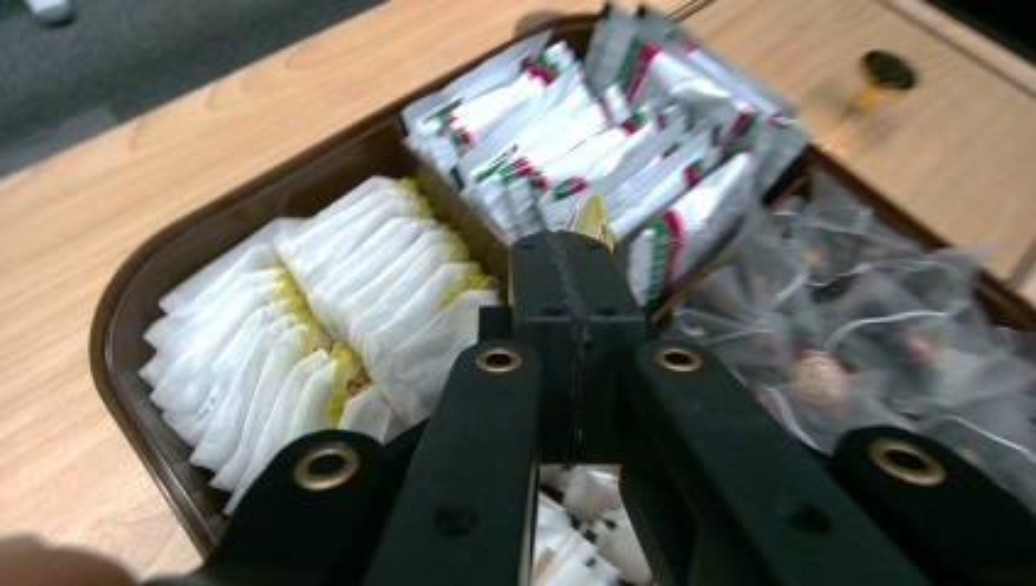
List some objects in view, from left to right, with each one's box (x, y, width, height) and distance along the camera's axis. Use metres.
- brown plastic tray: [88, 15, 948, 539], 0.200 m
- white tea bag: [144, 266, 142, 90], 0.177 m
- white tea bag: [159, 217, 142, 96], 0.195 m
- white tea bag: [164, 303, 129, 144], 0.170 m
- white tea bag: [191, 315, 107, 156], 0.180 m
- white tea bag: [225, 349, 105, 166], 0.169 m
- white tea bag: [291, 344, 80, 93], 0.179 m
- white tea bag: [337, 383, 71, 61], 0.181 m
- white tea bag: [347, 244, 120, 108], 0.192 m
- white tea bag: [354, 264, 127, 110], 0.197 m
- white tea bag: [369, 288, 129, 139], 0.192 m
- white paper packet: [401, 32, 149, 100], 0.232 m
- white paper packet: [408, 42, 169, 129], 0.212 m
- white paper packet: [601, 134, 117, 108], 0.202 m
- white paper packet: [626, 154, 127, 151], 0.189 m

